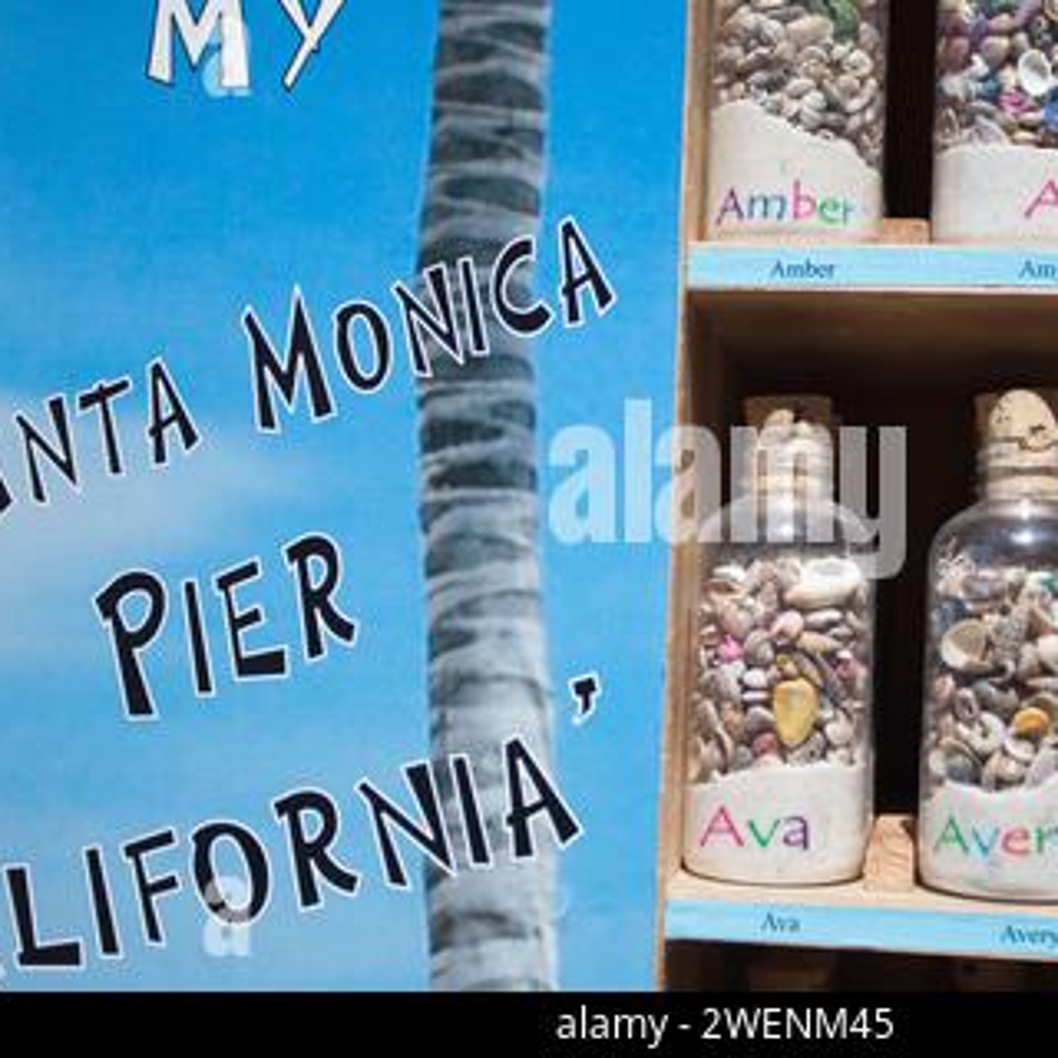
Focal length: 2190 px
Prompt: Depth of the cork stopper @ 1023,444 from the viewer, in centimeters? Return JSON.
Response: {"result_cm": 39.9}

